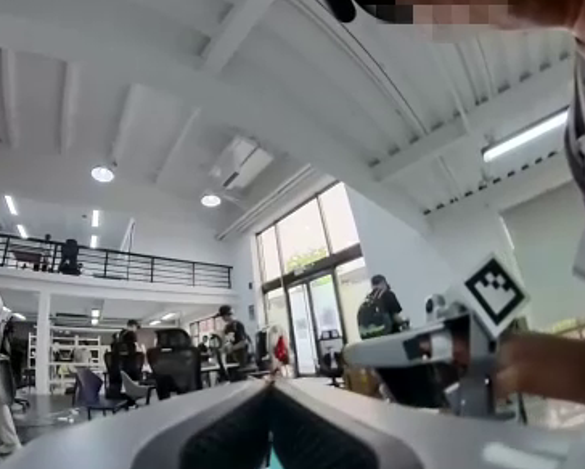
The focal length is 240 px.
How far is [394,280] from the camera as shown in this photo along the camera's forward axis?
4.254 m

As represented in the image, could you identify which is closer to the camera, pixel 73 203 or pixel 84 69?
pixel 84 69

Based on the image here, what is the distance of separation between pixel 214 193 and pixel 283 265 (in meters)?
2.849

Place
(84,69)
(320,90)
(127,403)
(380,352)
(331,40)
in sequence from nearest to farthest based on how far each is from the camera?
(380,352)
(331,40)
(320,90)
(127,403)
(84,69)

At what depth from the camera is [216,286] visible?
745.2 cm

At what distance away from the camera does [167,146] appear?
5875mm

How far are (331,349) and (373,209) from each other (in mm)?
2832

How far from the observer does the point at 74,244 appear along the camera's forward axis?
16.053ft

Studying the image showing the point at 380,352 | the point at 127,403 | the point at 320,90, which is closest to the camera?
the point at 380,352

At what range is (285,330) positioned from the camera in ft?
20.460

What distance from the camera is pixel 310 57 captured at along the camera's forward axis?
1475mm

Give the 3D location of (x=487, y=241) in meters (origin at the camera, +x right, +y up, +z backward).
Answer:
(3.062, -0.049, -3.303)

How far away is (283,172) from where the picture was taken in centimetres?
623.6

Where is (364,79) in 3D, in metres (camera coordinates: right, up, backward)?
(0.558, 1.185, -1.690)

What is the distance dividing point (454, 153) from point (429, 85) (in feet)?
3.819

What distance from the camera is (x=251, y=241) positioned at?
7.561 m

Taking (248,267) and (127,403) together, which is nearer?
(127,403)

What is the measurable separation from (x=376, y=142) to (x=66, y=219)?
935.7 centimetres

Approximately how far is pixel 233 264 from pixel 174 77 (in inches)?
285.16

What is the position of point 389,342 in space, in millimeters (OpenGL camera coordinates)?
(93, -100, -208)

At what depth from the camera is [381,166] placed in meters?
2.596

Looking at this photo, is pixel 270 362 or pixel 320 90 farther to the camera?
pixel 270 362

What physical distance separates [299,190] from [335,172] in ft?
13.655
